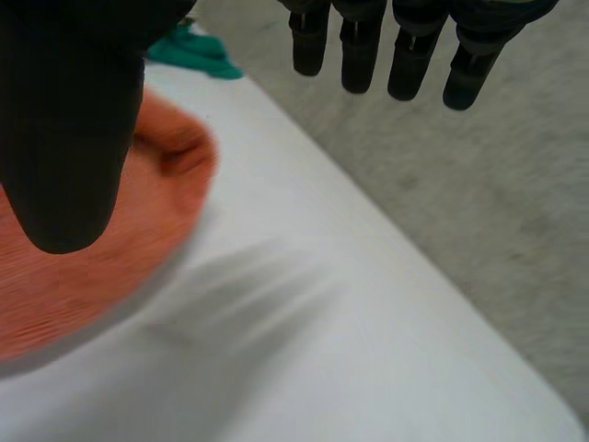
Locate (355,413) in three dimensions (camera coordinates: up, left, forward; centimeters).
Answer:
(-14.8, -4.8, 27.2)

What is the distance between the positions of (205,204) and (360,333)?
0.627ft

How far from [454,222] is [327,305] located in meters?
0.359

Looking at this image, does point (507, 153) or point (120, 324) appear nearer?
point (120, 324)

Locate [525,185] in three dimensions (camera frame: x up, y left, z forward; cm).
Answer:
(4.9, -35.4, 54.5)

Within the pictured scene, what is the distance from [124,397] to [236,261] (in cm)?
14.4

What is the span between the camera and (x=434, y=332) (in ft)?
1.458

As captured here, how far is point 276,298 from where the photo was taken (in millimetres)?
309

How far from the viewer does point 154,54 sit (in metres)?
0.498

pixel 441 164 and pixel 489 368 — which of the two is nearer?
pixel 489 368

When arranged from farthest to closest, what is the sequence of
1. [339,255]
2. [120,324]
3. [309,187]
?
[309,187] → [339,255] → [120,324]

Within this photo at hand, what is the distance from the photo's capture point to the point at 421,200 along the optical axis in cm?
62.7

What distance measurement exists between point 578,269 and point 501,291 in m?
0.108

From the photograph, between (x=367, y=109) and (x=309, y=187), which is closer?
(x=309, y=187)

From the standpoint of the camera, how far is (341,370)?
0.970 feet

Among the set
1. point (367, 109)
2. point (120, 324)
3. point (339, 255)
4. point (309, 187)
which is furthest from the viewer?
point (367, 109)

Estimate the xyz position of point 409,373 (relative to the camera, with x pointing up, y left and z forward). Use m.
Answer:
(-0.151, -0.115, 0.351)

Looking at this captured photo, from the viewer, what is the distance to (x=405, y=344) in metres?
0.382

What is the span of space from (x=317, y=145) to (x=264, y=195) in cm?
31.4

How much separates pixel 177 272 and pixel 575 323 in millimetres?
591

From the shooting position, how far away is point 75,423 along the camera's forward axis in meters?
0.165

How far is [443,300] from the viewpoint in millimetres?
536

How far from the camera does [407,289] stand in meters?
0.486
